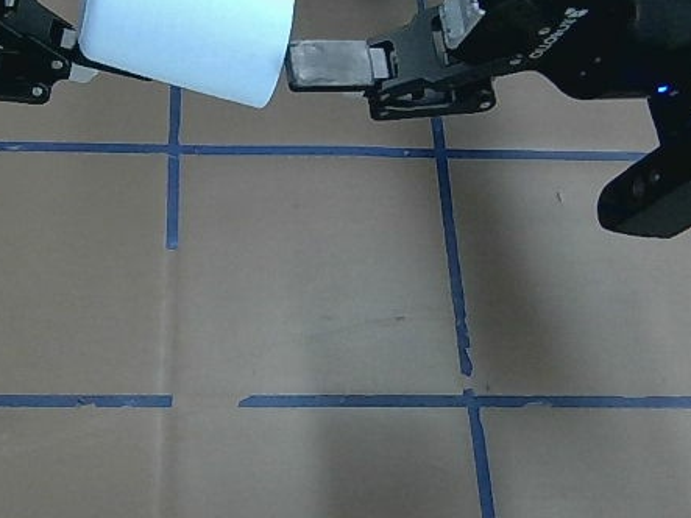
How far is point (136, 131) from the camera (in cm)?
98.2
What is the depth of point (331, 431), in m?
0.844
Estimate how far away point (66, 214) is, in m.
0.937
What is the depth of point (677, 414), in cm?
86.5
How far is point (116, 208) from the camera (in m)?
0.941
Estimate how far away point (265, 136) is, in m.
0.984
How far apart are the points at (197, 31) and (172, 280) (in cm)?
46.6
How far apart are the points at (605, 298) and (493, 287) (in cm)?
9.4
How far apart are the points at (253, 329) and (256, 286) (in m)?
0.040
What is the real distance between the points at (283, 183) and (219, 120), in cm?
8.9
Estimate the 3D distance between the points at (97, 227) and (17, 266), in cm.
7.5
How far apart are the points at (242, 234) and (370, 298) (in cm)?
12.2
